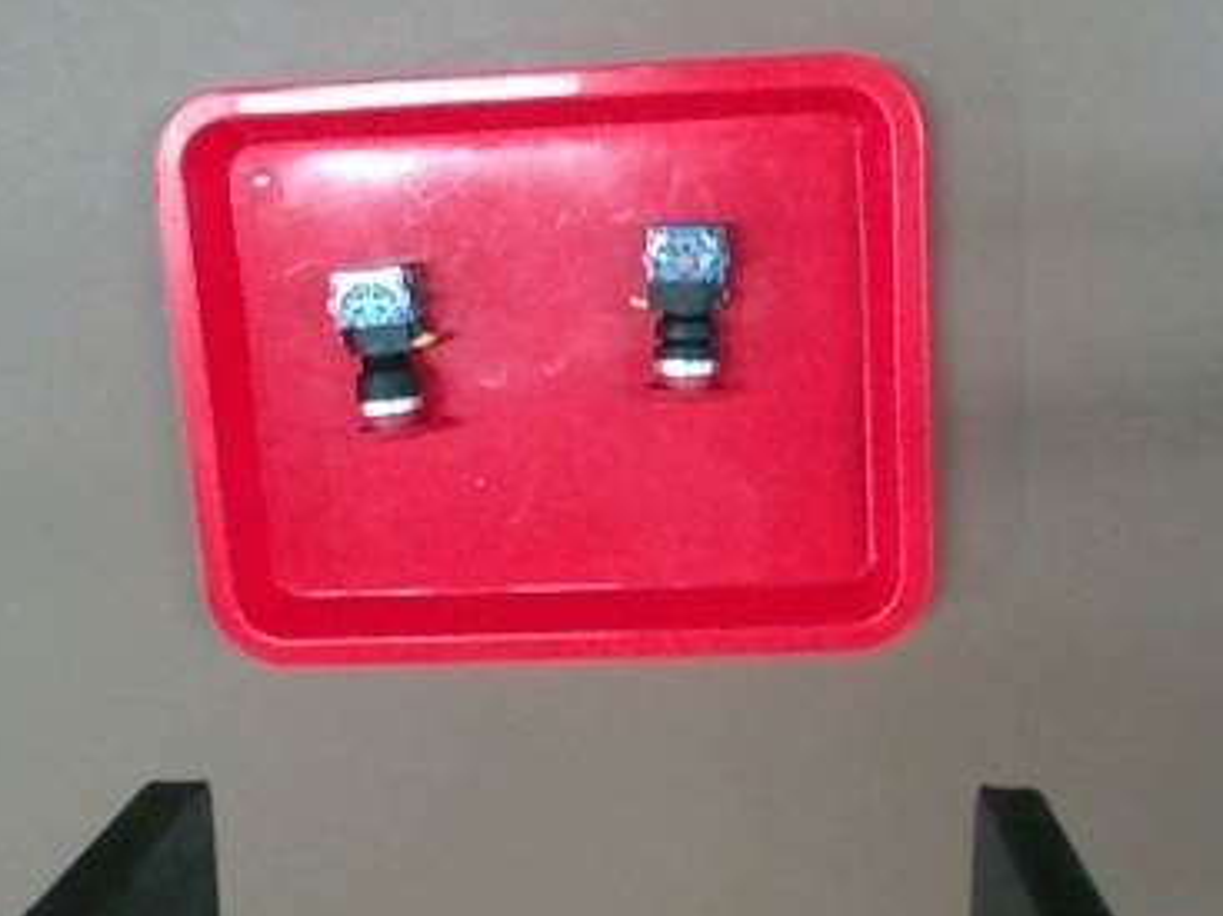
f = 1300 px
Can you estimate how wide the red tray seen at (574, 511) actually is? Reply in plain English. Approximately 13.1 inches.
